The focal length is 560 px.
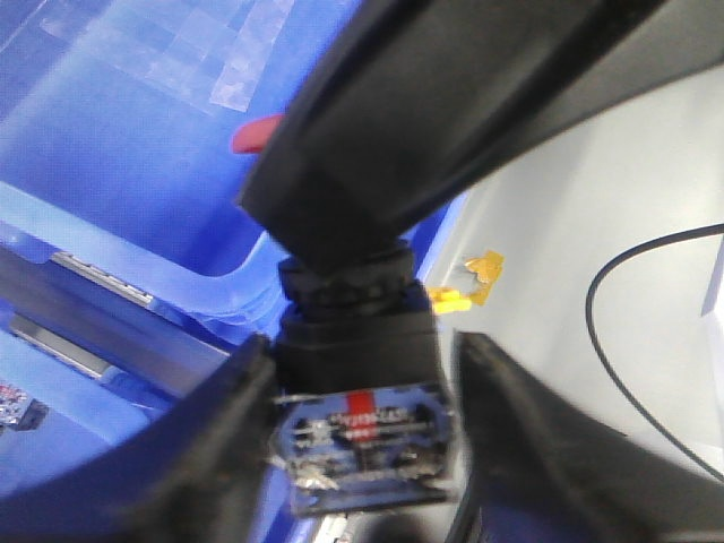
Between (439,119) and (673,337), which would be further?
(673,337)

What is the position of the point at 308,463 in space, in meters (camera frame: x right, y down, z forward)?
(-0.011, 0.043, 0.112)

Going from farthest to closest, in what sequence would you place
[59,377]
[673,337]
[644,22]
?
[673,337] → [59,377] → [644,22]

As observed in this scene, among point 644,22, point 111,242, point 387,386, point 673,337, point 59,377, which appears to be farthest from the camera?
point 673,337

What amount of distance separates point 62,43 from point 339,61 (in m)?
0.442

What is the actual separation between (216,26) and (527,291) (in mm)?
799

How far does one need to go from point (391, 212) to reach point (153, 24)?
0.429 m

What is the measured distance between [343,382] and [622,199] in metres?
1.169

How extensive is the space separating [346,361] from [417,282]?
0.021 metres

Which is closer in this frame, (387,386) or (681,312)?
(387,386)

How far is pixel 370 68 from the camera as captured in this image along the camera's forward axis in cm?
8.9

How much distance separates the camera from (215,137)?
0.432 m

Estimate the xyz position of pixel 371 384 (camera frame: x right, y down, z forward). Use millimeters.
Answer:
(2, 26, 108)

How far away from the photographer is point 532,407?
0.270 feet

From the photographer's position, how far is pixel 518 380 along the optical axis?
0.298 feet

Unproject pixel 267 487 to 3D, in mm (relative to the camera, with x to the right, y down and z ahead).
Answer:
(-16, 40, 95)

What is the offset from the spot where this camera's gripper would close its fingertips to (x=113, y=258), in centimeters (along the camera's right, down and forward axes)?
(-10.8, -2.9, 12.7)

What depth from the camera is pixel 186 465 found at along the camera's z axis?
6.7 cm

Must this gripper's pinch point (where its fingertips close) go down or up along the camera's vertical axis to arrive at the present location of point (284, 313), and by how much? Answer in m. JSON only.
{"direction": "up", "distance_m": 0.020}

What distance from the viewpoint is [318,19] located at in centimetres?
47.3

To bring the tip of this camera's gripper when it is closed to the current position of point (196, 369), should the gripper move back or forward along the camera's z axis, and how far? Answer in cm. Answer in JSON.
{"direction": "forward", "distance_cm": 23.7}

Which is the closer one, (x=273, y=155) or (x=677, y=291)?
(x=273, y=155)

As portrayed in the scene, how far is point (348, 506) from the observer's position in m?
0.117

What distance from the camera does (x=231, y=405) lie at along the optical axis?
3.28 inches

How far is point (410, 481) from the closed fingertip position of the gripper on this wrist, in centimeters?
1.9

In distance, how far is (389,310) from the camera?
4.20 inches

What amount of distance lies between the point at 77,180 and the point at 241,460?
1.279 ft
